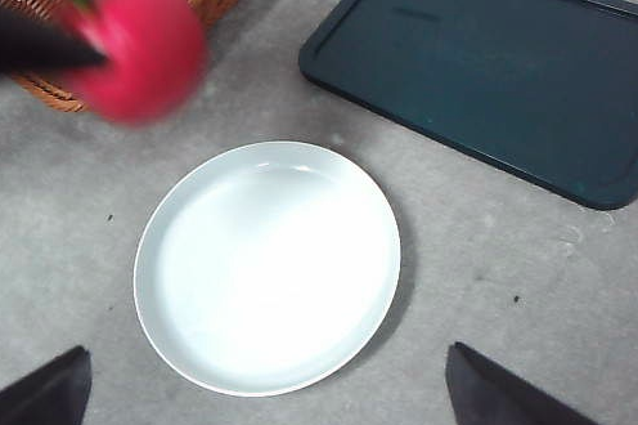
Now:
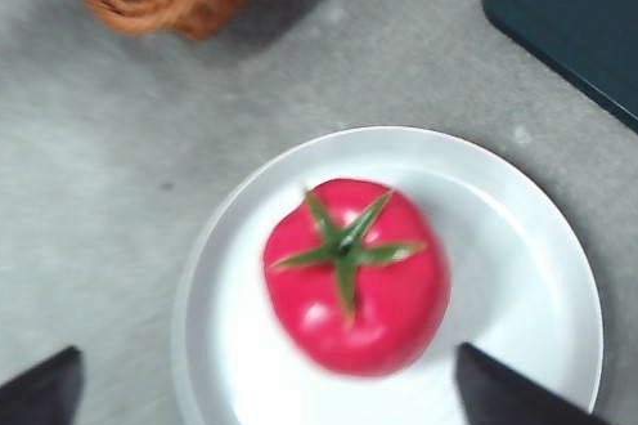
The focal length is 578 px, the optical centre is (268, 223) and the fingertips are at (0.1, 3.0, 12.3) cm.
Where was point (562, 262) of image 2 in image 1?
[371, 200]
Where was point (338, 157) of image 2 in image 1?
[227, 169]
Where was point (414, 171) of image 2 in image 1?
[276, 169]
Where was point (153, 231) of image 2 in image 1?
[103, 249]
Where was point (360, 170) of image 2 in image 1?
[243, 175]
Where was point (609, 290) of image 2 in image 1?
[402, 212]
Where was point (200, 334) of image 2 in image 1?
[152, 302]
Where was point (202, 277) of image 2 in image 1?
[147, 264]
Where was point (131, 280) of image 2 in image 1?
[91, 285]
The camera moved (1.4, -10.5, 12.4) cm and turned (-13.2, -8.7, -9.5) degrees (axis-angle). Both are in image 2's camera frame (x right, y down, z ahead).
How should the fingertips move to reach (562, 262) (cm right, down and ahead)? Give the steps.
In image 1: (371, 200)
Lens distortion: small
Without the rotation = (371, 200) rotated by (13.2, 8.7, 9.5) degrees = (484, 86)
Disparity in y = 86 - 262 = -176 px
Pixels from centre = 86 - 223 = -137 px
Depth = (focal length * move down - pixels from centre * move ahead) / disparity = (578 * (-10.5) - (-137) * 12.4) / (-176) = (-6069 - (-1698.8)) / (-176) = -4370.2 / (-176) = 24.8 cm
Right of the camera = (x - centre x) * depth / focal length = (562 - 268) * 24.8 / 578 = 12.6 cm
Down from the camera = (y - centre y) * depth / focal length = (262 - 223) * 24.8 / 578 = 1.7 cm
From the fingertips = (right, down, depth) - fingertips = (12.6, 1.7, 24.8) - (0.1, 3.0, 12.3) = (12.5, -1.3, 12.5) cm
Between the fingers? no
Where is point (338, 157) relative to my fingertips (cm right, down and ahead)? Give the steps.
In image 1: (227, 169)
Lens distortion: small
Without the rotation = (227, 169) rotated by (13.2, 8.7, 9.5) degrees = (337, 30)
Disparity in y = 30 - 157 = -127 px
Pixels from centre = 30 - 223 = -193 px
Depth = (focal length * move down - pixels from centre * move ahead) / disparity = (578 * (-10.5) - (-193) * 12.4) / (-127) = (-6069 - (-2393.2)) / (-127) = -3675.8 / (-127) = 28.9 cm
Right of the camera = (x - centre x) * depth / focal length = (338 - 268) * 28.9 / 578 = 3.5 cm
Down from the camera = (y - centre y) * depth / focal length = (157 - 223) * 28.9 / 578 = -3.3 cm
From the fingertips = (right, down, depth) - fingertips = (3.5, -3.3, 28.9) - (0.1, 3.0, 12.3) = (3.4, -6.3, 16.6) cm
Between the fingers? no
